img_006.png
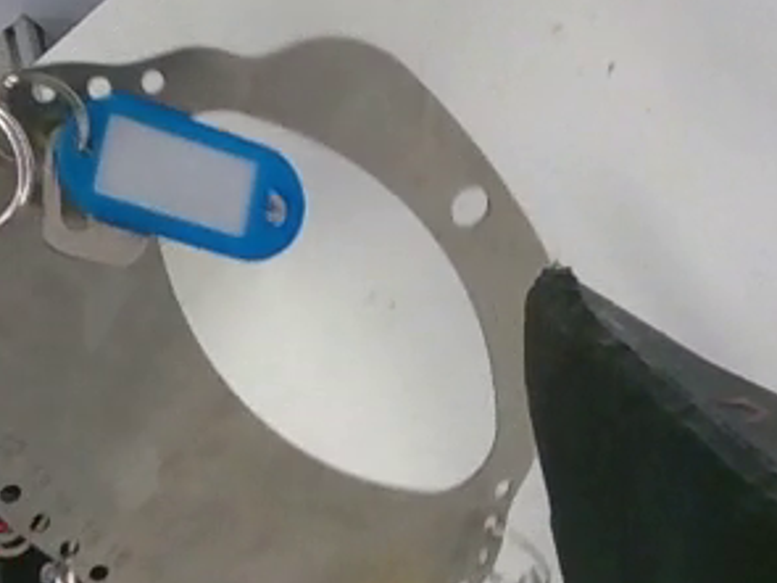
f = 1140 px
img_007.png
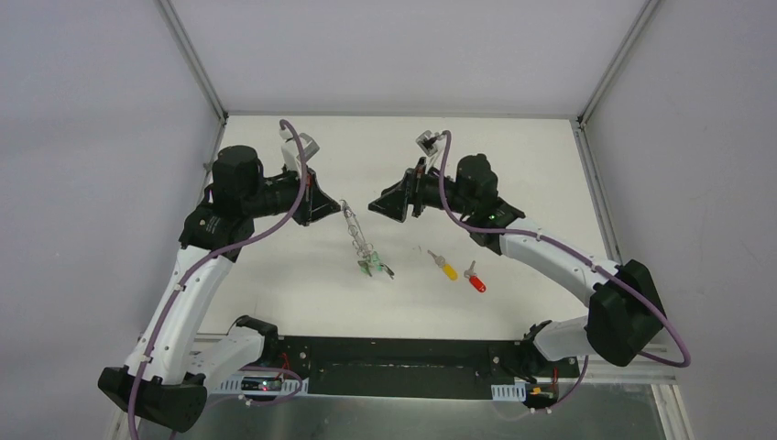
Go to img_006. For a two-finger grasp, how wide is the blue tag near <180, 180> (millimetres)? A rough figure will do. 23 mm.
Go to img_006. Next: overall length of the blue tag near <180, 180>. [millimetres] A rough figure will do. 49 mm.
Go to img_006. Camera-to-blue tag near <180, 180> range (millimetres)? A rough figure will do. 212 mm.
